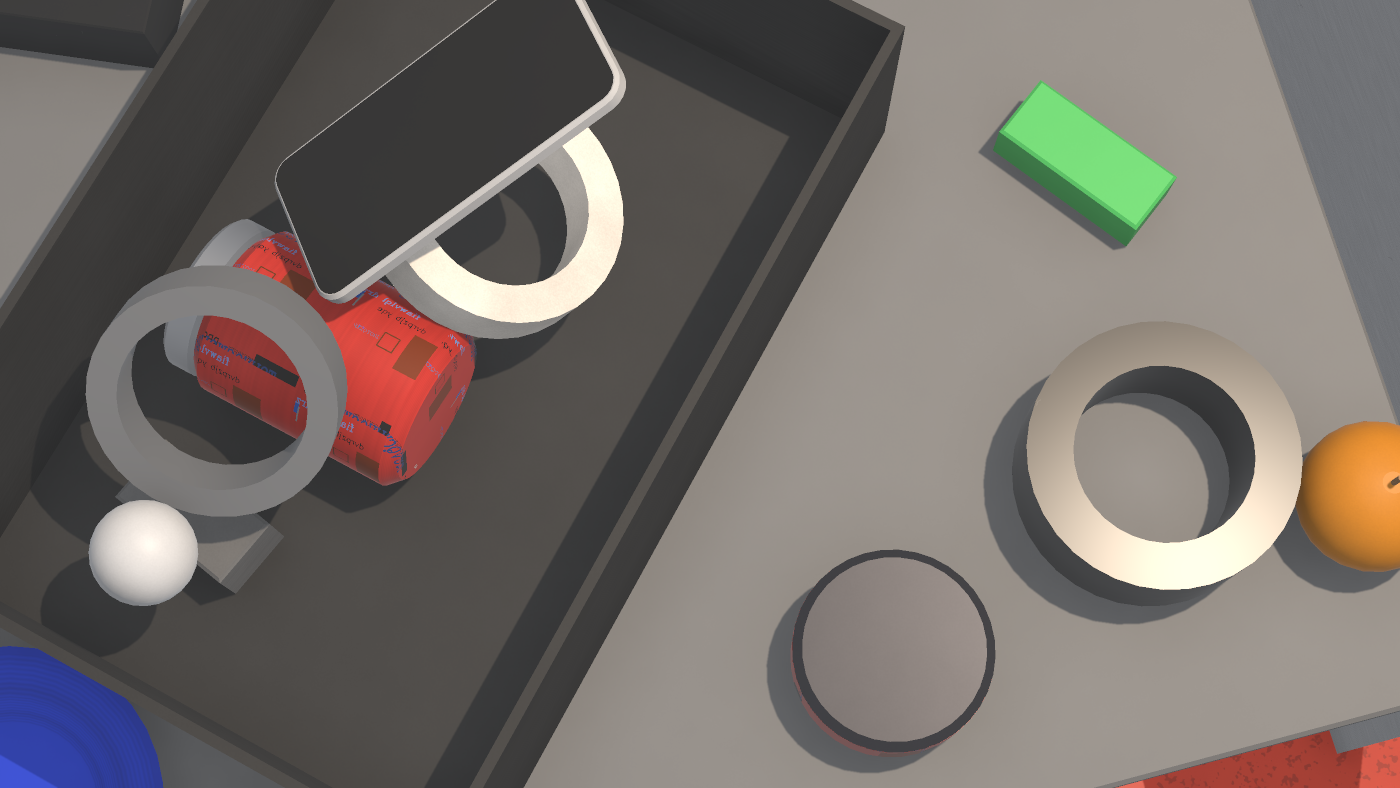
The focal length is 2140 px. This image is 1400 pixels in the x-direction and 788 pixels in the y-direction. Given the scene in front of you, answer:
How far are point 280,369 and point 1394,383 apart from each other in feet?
2.241

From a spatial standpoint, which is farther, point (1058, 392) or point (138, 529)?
point (1058, 392)

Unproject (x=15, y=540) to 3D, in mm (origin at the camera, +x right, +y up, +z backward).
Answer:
(-301, -64, -941)

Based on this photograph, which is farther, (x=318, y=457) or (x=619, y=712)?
(x=619, y=712)

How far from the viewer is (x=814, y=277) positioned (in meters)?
0.968

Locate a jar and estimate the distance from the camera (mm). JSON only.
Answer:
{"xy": [376, 345], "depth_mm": 881}

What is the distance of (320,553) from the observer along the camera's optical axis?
0.938 m

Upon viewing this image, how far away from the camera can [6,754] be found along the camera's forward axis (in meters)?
0.918

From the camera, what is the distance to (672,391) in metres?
0.953

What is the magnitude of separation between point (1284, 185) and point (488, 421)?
14.81 inches

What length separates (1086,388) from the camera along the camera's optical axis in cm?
90.4

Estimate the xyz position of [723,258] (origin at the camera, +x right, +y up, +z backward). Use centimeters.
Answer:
(1.1, 6.1, -96.7)

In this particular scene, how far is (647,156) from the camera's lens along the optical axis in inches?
38.56

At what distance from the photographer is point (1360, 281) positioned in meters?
1.261

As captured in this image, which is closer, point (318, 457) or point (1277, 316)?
point (318, 457)

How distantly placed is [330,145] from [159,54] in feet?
0.486

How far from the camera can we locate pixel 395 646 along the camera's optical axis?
92.8cm

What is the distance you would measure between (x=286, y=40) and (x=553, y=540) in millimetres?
258
